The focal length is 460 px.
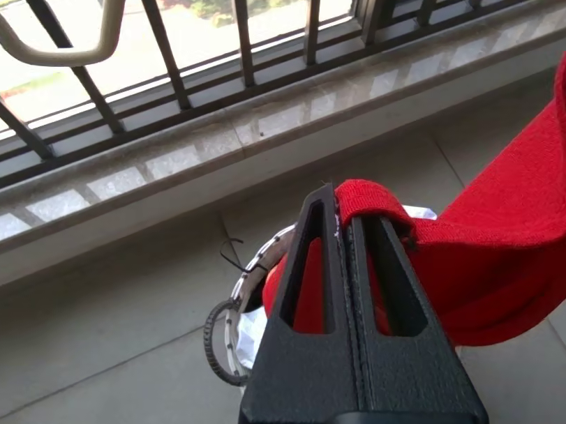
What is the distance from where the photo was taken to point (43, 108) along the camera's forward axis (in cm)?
79.9

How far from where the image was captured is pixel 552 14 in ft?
3.41

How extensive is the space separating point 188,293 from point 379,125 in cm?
61.8

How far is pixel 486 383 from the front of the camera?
1.04 m

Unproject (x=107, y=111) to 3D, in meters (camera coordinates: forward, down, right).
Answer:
(0.811, -0.179, -0.310)

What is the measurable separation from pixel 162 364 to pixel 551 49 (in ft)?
4.00

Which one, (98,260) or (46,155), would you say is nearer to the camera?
(46,155)

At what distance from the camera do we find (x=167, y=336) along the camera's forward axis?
3.480 feet

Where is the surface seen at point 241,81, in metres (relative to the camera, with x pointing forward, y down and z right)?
(0.891, -0.255, -0.082)

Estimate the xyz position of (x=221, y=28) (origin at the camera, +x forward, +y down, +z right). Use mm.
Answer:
(800, -323, -108)

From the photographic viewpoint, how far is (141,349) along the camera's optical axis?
105.2cm

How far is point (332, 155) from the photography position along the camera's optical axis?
1.15 meters

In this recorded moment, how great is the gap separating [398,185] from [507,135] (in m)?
0.36

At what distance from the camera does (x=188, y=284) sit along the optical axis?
3.614 ft

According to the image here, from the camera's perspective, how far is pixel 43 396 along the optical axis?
102.4 centimetres

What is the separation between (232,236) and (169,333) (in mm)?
276

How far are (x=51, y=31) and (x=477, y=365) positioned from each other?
108.2 centimetres

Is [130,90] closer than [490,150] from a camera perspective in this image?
Yes

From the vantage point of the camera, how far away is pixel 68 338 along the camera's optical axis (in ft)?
3.49

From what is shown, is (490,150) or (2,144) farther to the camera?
(490,150)

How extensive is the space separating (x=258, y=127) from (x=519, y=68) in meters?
0.72
